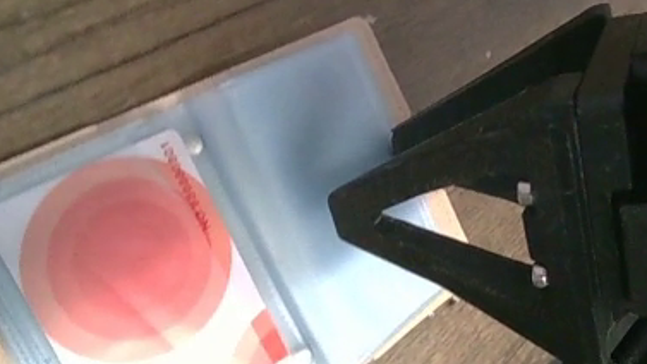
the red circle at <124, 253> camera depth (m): 0.176
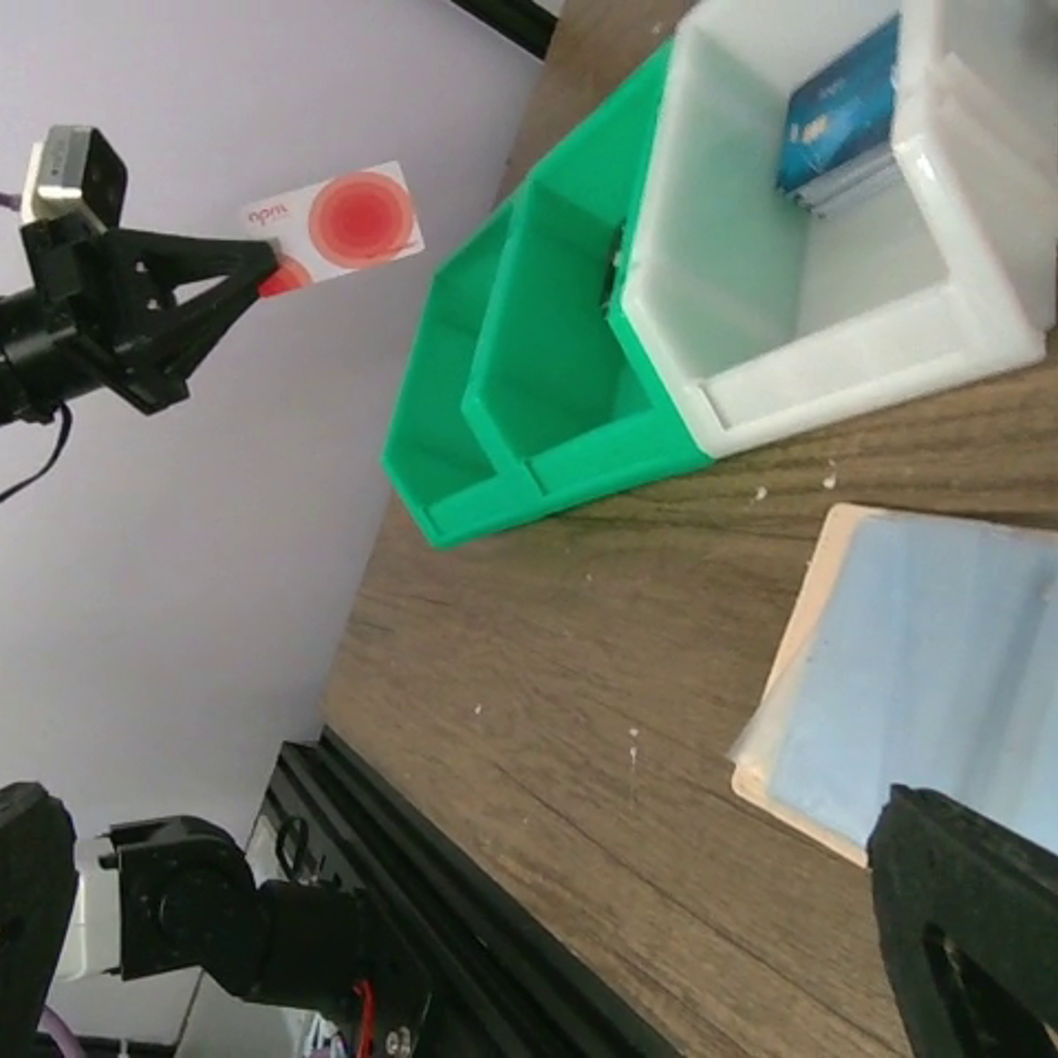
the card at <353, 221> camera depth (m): 0.431
